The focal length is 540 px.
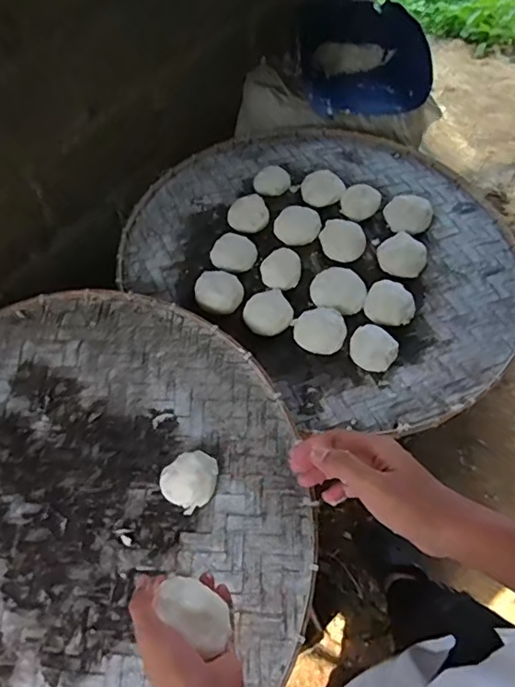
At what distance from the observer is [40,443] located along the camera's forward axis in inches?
31.43

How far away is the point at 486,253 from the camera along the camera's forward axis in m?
1.002

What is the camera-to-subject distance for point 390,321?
0.913 meters

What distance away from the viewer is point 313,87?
1.241 meters

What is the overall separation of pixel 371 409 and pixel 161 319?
36.1 centimetres

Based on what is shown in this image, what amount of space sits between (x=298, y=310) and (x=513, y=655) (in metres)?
0.613

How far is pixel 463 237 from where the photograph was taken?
40.13 inches

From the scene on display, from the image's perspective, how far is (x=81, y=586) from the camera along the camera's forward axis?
0.701 meters

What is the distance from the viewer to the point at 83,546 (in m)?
0.725

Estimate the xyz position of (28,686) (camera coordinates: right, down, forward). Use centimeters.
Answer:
(-27.6, 41.2, 65.6)

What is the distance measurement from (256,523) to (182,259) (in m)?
0.491

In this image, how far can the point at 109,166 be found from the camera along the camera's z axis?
1078 mm

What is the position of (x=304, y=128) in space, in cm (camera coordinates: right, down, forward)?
(10.7, -48.8, 121.3)

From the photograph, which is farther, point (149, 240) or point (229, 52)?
point (229, 52)

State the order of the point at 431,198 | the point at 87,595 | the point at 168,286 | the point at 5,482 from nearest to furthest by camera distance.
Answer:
the point at 87,595
the point at 5,482
the point at 168,286
the point at 431,198

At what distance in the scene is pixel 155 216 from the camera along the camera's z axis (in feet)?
3.430

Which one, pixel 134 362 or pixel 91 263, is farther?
pixel 91 263

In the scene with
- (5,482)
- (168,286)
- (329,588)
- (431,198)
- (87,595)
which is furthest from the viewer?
(329,588)

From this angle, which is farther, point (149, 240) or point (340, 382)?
point (149, 240)

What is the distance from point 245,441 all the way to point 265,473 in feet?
0.177

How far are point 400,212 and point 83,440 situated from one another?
2.248 feet

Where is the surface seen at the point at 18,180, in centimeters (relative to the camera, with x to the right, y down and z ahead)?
(-40.6, -27.8, 90.1)

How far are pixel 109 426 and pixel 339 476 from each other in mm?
467
